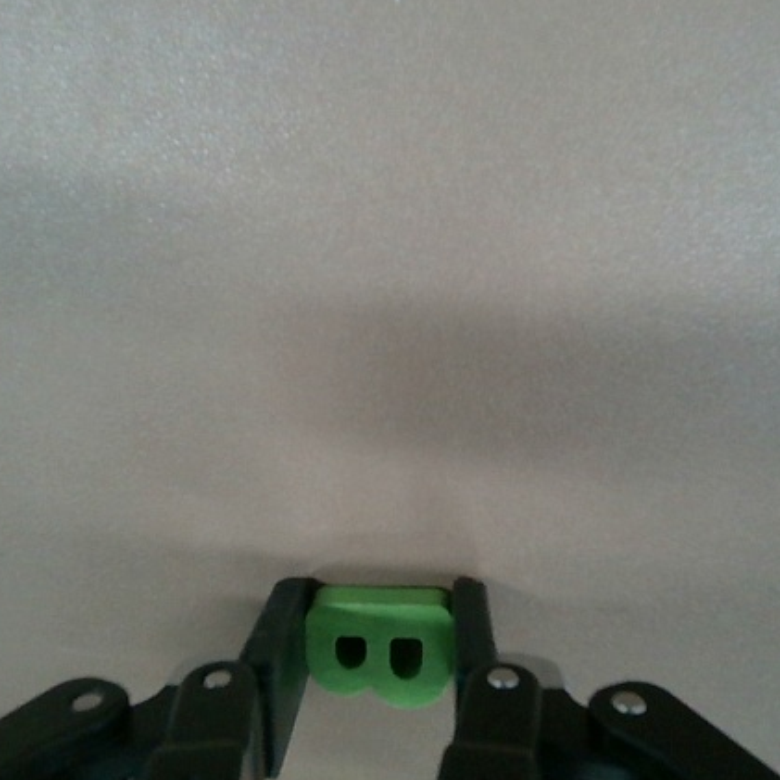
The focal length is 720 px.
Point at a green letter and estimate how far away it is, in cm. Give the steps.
Location: (377, 649)
Opposite edges: (378, 694), (381, 587)
Size in pixels = sqrt((381 - 378)^2 + (694 - 587)^2) = 107 px
Physical size: about 2.2 cm
Distance from the camera = focal length * physical size / size in pixels = 720 * 2.2 / 107 = 14.8 cm
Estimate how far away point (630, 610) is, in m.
0.16
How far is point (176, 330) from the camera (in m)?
0.15
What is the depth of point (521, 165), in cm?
14.0
